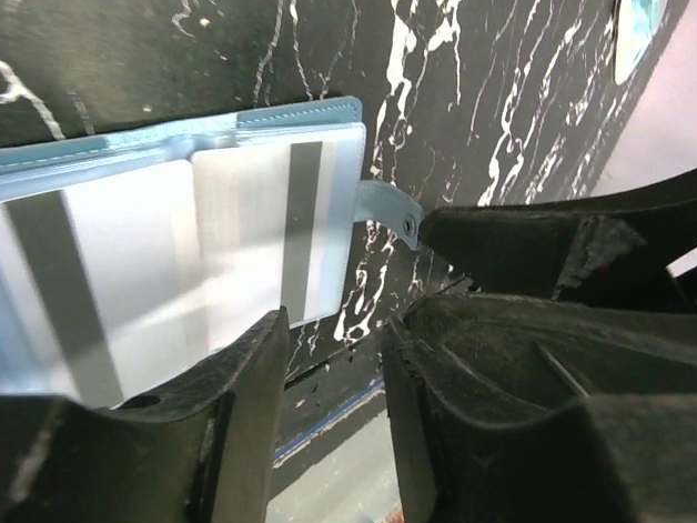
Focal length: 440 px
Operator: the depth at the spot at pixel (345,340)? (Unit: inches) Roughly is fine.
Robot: 11 in
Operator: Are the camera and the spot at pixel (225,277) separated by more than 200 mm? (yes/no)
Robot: No
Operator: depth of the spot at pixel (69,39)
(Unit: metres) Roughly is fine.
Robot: 0.10 m
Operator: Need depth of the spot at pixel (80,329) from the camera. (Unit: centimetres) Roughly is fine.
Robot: 13 cm
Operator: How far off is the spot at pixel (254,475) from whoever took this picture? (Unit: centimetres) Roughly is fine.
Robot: 9 cm
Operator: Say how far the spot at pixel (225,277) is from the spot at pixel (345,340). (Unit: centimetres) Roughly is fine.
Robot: 14 cm
